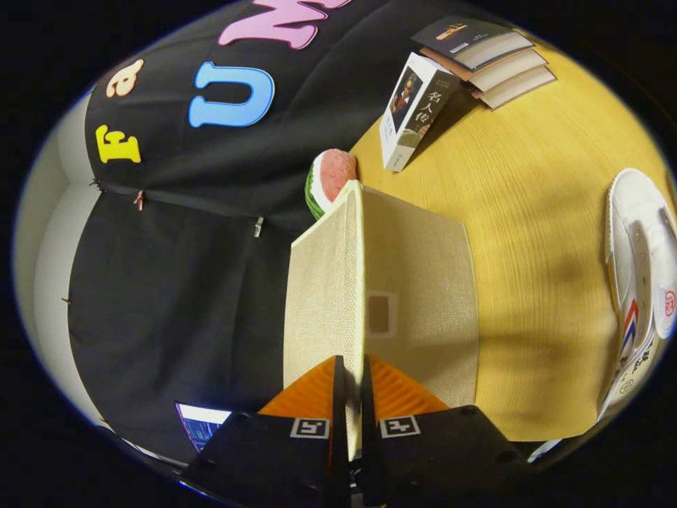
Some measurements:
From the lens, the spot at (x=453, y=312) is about 20.5cm away.
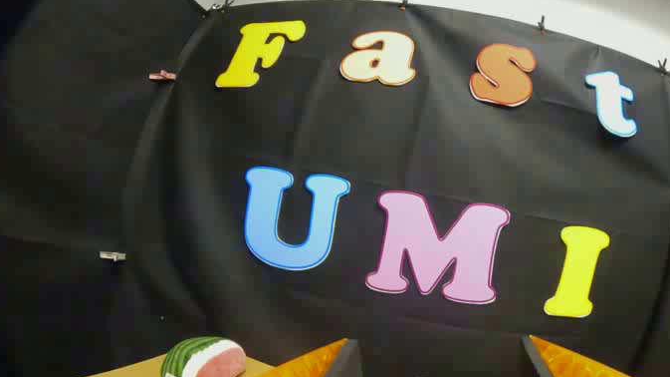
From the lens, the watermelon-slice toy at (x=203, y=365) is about 61.5cm away.
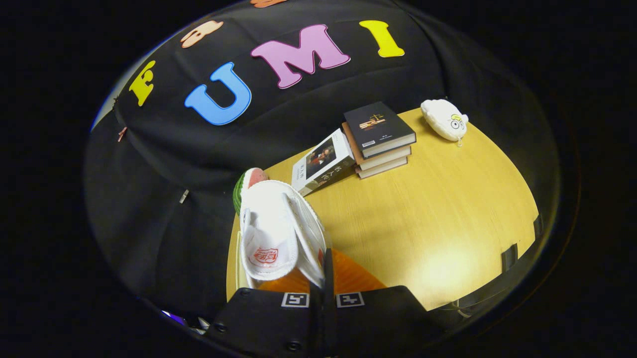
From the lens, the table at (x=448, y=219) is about 31.4cm away.
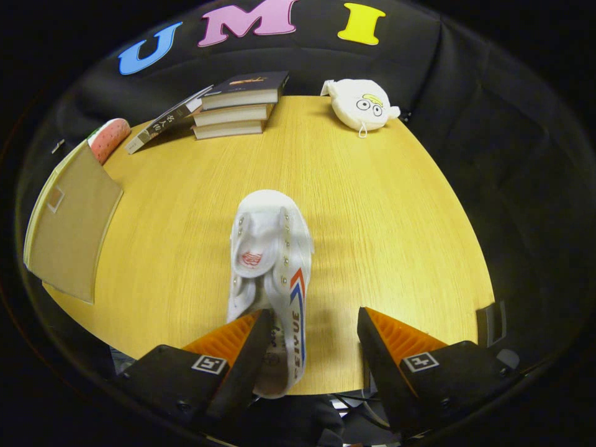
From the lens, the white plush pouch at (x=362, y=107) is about 35.4cm away.
